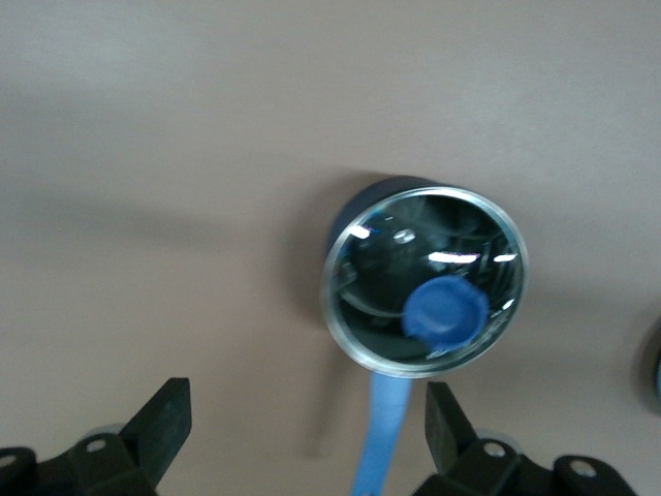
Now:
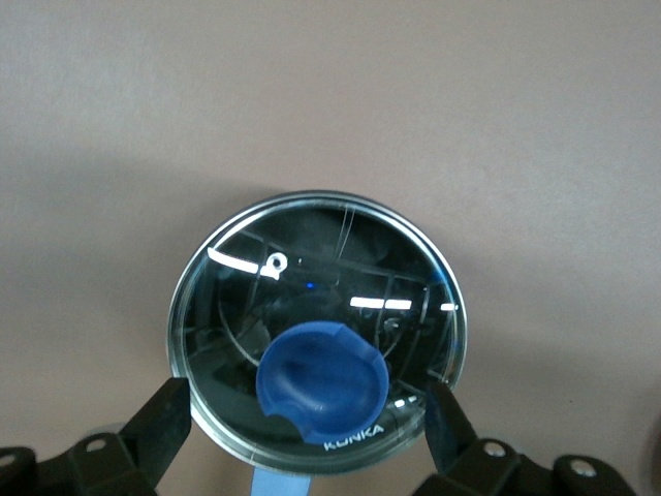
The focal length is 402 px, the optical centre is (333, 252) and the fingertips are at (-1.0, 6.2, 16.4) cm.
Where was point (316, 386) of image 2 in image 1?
[440, 316]
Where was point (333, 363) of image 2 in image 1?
[450, 302]
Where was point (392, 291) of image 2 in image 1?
[463, 249]
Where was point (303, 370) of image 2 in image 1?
[432, 307]
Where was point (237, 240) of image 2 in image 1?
[372, 220]
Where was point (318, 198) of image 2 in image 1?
[429, 190]
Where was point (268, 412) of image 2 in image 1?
[408, 334]
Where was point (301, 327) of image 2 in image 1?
[432, 280]
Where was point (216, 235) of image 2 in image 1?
[356, 217]
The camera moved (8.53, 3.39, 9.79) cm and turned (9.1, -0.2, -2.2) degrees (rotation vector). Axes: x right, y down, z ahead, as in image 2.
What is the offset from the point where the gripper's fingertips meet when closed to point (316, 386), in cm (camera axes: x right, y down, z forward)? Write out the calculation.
In image 1: (440, 316)
Lens distortion: small
Corrected for the turn = (440, 316) rotated by (-9.1, 0.2, 2.2) degrees = (442, 388)
Shift in x = 442 − 316 = 126 px
Pixels from centre = 442 − 333 = 109 px
Depth = (focal length × move right − pixels from centre × move ahead) ÷ shift = (402 × 8.53 − 109 × 9.79) ÷ 126 = (3429.06 − 1067.11) ÷ 126 = 2361.95 ÷ 126 = 18.7 cm
Right of the camera = (x − centre x) × depth ÷ focal length = (316 − 333) × 18.7 ÷ 402 = -0.8 cm
Down from the camera = (y − centre y) × depth ÷ focal length = (386 − 252) × 18.7 ÷ 402 = 6.2 cm
Offset = (right, down, depth) − fingertips = (-0.8, 6.2, 18.7) − (-1.0, 6.2, 16.4) = (0.2, 0.0, 2.3) cm
Between the fingers? no
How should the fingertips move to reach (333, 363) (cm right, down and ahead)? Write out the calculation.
In image 1: (450, 302)
Lens distortion: small
Corrected for the turn = (450, 302) rotated by (-9.1, 0.2, 2.2) degrees = (452, 374)
Shift in x = 452 − 333 = 119 px
Pixels from centre = 452 − 333 = 119 px
Depth = (focal length × move right − pixels from centre × move ahead) ÷ shift = (402 × 8.53 − 119 × 9.79) ÷ 119 = (3429.06 − 1165.01) ÷ 119 = 2264.05 ÷ 119 = 19.0 cm
Right of the camera = (x − centre x) × depth ÷ focal length = (333 − 333) × 19.0 ÷ 402 = 0.0 cm
Down from the camera = (y − centre y) × depth ÷ focal length = (363 − 252) × 19.0 ÷ 402 = 5.2 cm
Offset = (right, down, depth) − fingertips = (0.0, 5.2, 19.0) − (-1.0, 6.2, 16.4) = (1.0, -1.0, 2.6) cm
Between the fingers? no
